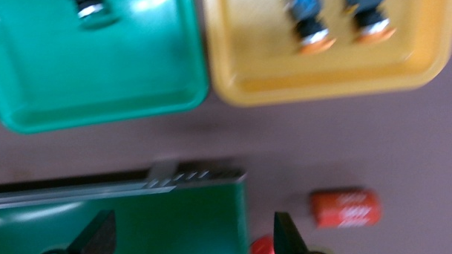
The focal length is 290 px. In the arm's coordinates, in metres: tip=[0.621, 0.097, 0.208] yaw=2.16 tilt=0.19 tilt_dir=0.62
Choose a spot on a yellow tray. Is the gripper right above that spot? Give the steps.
Yellow tray: pixel (260, 68)
Going straight down, the gripper lands at: (204, 112)
Offset right in the image ≈ 0.068 m
Offset up in the image ≈ 0.055 m
Image right, in the arm's axes = (cos(yaw), sin(yaw)) = (cos(2.16), sin(2.16)) = (-0.556, 0.831)
Image up, in the arm's axes = (-sin(yaw), cos(yaw)) = (-0.831, -0.556)
Move = offset right * image right + offset up * image up = 0.068 * (-0.556, 0.831) + 0.055 * (-0.831, -0.556) = (-0.084, 0.026) m
Target = tip + move = (0.621, 0.097) + (-0.084, 0.026) = (0.537, 0.123) m
Length of the move = sqrt((-0.084)^2 + 0.026^2) = 0.088 m
Lined up (within 0.02 m)? 0.088 >= 0.02, so no
